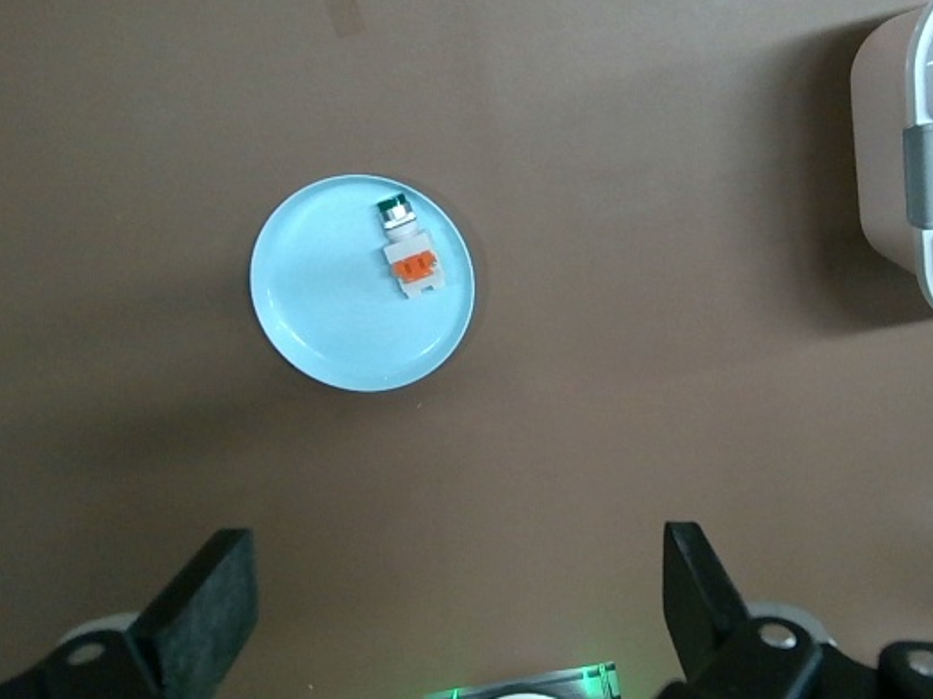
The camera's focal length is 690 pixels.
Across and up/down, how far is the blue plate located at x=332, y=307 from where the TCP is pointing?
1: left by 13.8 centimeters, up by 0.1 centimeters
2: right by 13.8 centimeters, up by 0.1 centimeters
1
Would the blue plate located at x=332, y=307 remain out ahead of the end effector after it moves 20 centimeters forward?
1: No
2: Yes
2
